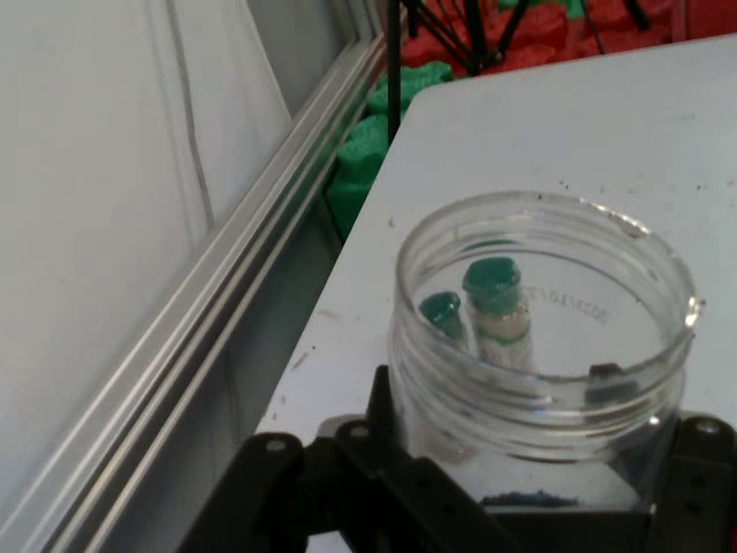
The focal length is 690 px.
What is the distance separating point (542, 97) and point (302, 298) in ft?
1.498

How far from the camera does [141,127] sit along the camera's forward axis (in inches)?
28.74

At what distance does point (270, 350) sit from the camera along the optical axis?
94.2 cm

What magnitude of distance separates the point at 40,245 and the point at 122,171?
13.1 cm

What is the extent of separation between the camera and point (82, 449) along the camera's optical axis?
1.817ft

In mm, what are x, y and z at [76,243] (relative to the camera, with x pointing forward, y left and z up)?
(639, 266, 31)

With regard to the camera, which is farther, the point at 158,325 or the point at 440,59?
the point at 440,59

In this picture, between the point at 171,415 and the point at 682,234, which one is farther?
the point at 171,415

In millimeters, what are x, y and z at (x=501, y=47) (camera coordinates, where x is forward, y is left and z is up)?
(1003, -190, 329)

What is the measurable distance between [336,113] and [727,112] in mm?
519

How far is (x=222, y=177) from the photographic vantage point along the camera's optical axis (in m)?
0.857

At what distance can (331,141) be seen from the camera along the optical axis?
3.163 ft

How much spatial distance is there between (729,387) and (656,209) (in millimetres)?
196

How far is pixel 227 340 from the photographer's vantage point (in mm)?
701

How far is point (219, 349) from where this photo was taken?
68.3 centimetres

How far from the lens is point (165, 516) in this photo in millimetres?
723

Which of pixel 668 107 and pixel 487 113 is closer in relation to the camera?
pixel 668 107

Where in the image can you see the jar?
(541, 335)
